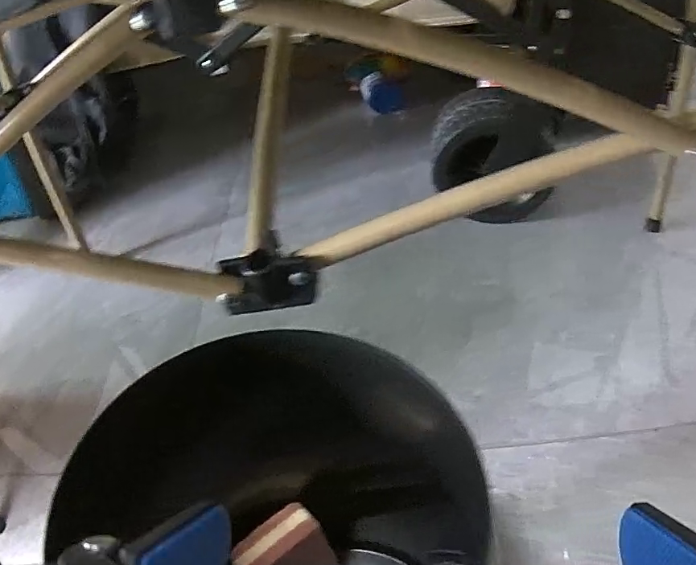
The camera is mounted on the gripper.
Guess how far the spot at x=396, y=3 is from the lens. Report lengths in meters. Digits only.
0.589
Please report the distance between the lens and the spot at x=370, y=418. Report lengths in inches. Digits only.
13.3
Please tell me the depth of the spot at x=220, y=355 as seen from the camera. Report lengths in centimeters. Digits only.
33.1
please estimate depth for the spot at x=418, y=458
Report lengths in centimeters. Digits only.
32.9
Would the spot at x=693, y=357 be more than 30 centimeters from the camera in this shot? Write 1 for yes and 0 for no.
1
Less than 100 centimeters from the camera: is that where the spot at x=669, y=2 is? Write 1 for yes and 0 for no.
1
